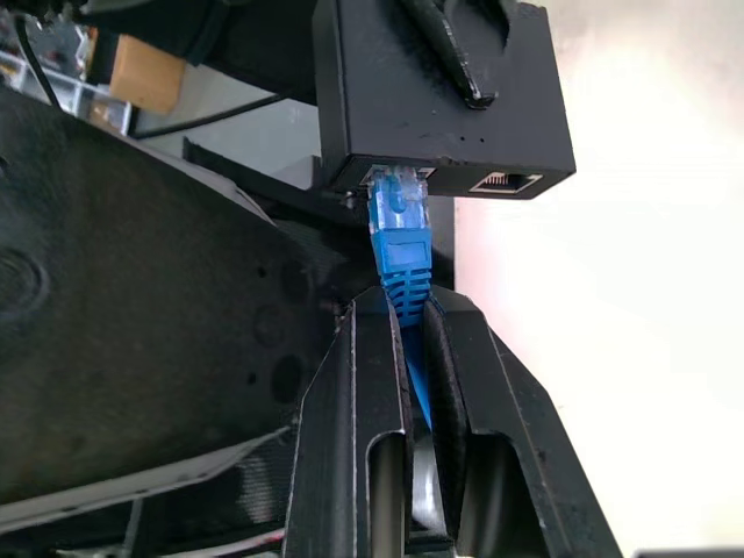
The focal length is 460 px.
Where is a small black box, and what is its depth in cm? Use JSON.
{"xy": [391, 105], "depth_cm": 8.7}
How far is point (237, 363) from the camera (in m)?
0.248
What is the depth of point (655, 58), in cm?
18.9
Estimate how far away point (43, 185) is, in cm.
19.6
